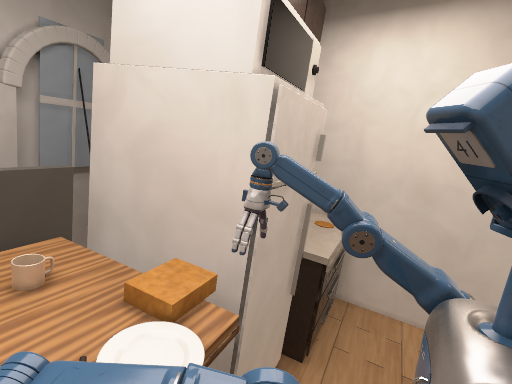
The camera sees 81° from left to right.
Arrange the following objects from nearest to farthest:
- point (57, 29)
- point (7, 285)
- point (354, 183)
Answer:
point (7, 285)
point (57, 29)
point (354, 183)

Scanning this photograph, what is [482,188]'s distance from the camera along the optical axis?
19.85 inches

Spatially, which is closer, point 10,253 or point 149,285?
point 149,285

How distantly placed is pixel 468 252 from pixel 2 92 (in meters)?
3.99

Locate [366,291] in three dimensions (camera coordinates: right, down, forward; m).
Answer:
(1.148, 1.034, 3.111)

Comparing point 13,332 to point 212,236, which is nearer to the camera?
point 13,332

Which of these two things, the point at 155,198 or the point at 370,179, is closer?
the point at 155,198

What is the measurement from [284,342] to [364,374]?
630 millimetres

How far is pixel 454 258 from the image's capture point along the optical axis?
2733mm

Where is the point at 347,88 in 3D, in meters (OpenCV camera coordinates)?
(0.900, -1.018, 2.946)

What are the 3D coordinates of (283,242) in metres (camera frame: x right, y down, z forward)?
(0.149, 0.273, 1.620)

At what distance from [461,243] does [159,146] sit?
8.932 ft

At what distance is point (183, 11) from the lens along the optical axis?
1269 millimetres

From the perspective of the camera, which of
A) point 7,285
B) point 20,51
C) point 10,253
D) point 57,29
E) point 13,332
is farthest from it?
point 57,29

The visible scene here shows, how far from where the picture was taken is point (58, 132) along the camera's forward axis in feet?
8.61

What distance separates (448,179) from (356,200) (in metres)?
0.81

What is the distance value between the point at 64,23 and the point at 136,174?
6.534 feet

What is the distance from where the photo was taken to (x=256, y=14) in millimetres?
1134

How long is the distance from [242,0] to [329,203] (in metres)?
0.90

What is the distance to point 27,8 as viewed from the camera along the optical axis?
2294 millimetres

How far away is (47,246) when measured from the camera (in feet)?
4.17

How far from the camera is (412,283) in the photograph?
73.7cm

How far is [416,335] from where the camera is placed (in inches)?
110.49
